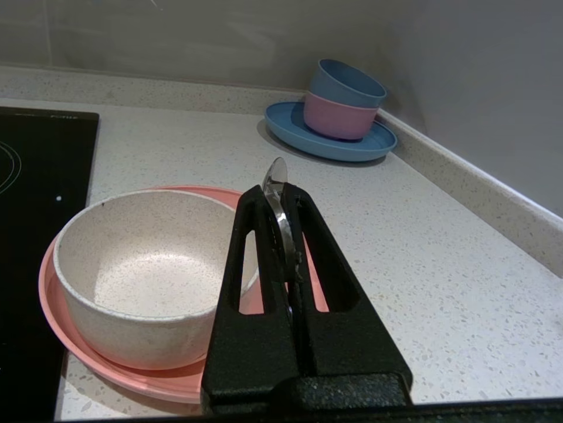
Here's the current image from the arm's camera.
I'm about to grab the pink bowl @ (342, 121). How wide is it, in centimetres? Approx. 5.3 centimetres
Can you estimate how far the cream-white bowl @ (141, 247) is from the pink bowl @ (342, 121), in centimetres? Approx. 40.8 centimetres
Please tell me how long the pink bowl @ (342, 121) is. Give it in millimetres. Approx. 108 millimetres
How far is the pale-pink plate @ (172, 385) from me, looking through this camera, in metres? Approx. 0.196 metres
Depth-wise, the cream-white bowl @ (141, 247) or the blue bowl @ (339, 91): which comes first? The cream-white bowl
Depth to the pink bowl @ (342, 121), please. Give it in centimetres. Approx. 58.1 centimetres
